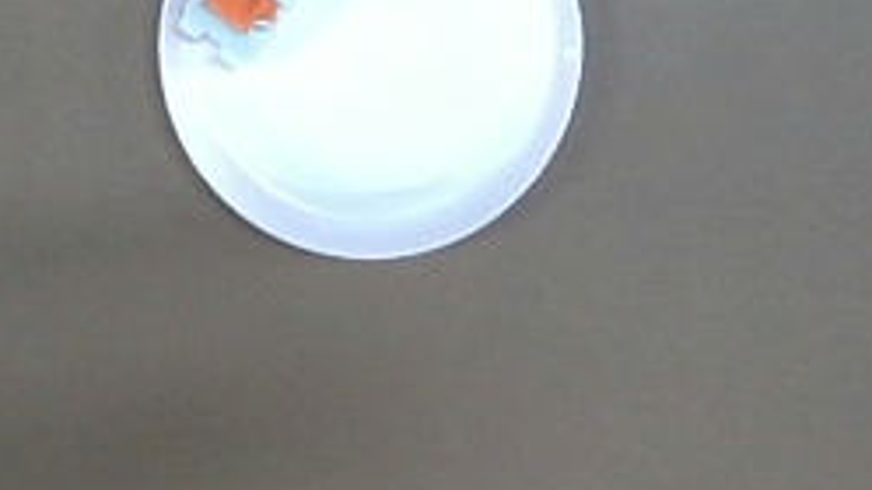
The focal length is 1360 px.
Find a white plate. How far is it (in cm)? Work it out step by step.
Location: (425, 113)
Edge pixels: (159, 47), (583, 47)
Apparent span = 583 − 159 = 424 px
Real span ≈ 18.5 cm
Distance = focal length × real span ÷ apparent span = 1360 × 18.5 ÷ 424 = 59.3 cm
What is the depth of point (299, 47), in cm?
60.4
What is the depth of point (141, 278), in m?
0.623
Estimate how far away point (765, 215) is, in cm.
61.3
